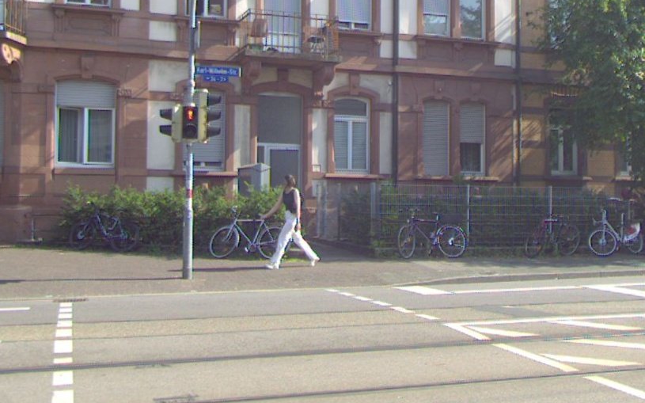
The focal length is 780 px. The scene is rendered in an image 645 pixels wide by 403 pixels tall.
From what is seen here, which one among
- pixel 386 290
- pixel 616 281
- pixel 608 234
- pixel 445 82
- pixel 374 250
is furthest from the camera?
pixel 445 82

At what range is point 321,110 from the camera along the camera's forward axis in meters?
20.8

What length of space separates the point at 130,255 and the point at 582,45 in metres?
11.2

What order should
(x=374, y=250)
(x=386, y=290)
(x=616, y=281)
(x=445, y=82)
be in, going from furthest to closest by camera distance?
(x=445, y=82), (x=374, y=250), (x=616, y=281), (x=386, y=290)

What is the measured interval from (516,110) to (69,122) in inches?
495

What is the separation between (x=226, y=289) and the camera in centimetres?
1115

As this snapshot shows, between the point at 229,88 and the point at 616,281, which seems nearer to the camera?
the point at 616,281

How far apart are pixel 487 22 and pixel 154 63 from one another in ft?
31.5

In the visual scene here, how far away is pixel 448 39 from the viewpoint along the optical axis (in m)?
21.8

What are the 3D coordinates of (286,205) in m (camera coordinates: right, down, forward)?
(-0.68, 0.06, 14.99)

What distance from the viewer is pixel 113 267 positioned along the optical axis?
44.8 ft

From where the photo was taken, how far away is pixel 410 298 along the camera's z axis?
33.4 feet

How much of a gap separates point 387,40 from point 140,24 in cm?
672

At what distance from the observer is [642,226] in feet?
59.3

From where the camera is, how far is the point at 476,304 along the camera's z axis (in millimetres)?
9587

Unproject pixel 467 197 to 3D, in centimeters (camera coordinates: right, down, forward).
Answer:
(326, -9, 1762)

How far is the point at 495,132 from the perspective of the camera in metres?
22.4

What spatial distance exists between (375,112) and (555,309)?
12.8 meters

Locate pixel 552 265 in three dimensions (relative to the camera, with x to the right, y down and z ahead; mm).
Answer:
(4295, 1136, 14592)

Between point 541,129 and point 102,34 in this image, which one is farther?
point 541,129

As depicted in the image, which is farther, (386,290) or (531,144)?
(531,144)

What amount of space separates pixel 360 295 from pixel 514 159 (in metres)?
13.6

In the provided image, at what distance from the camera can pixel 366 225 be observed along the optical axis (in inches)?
662
